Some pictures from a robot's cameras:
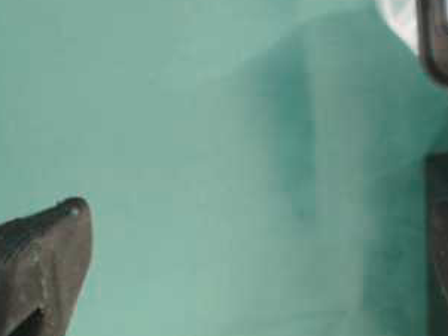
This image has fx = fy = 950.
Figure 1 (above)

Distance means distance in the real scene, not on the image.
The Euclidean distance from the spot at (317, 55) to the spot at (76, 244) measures 10.1 in.
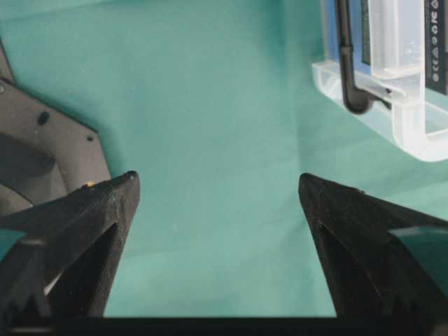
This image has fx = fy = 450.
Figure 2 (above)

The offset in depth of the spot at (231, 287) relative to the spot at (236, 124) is 2.8 in.
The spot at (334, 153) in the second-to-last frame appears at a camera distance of 16.5 in.
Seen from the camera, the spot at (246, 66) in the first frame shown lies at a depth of 15.7 in.
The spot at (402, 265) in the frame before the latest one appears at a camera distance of 17.6 in.
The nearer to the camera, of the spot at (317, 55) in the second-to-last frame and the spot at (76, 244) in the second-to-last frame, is the spot at (76, 244) in the second-to-last frame.
